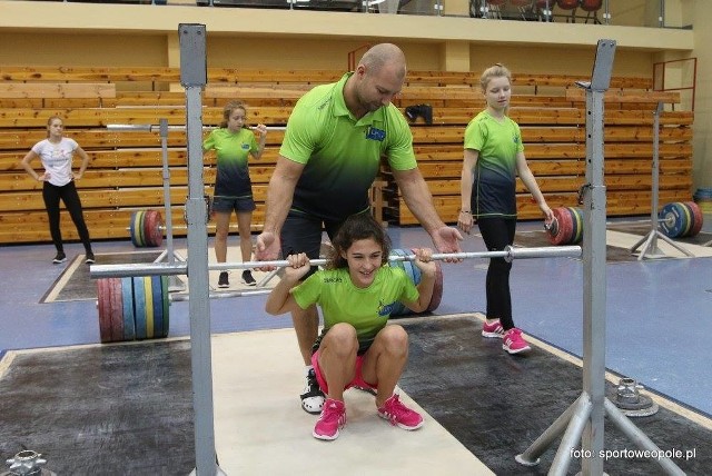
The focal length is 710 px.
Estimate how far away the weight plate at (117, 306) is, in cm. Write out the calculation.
Opposite edges: (116, 278), (118, 341)
Actual size ≈ 35.9 cm
Size in pixels = √((118 - 116)² + (341 - 278)²) = 63 px
Distance = focal length · actual size / size in pixels = 710 · 35.9 / 63 = 404.6 cm
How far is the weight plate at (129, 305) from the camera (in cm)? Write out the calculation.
Opposite edges: (127, 277), (129, 340)
Actual size ≈ 36.4 cm
Size in pixels = √((129 - 127)² + (340 - 277)²) = 63 px
Distance = focal length · actual size / size in pixels = 710 · 36.4 / 63 = 410.2 cm
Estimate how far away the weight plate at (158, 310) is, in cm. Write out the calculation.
Opposite edges: (155, 276), (160, 338)
Actual size ≈ 35.9 cm
Size in pixels = √((160 - 155)² + (338 - 276)²) = 62 px
Distance = focal length · actual size / size in pixels = 710 · 35.9 / 62 = 411.1 cm
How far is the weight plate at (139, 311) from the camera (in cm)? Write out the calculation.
Opposite edges: (138, 276), (141, 339)
Actual size ≈ 36.3 cm
Size in pixels = √((141 - 138)² + (339 - 276)²) = 63 px
Distance = focal length · actual size / size in pixels = 710 · 36.3 / 63 = 409.1 cm
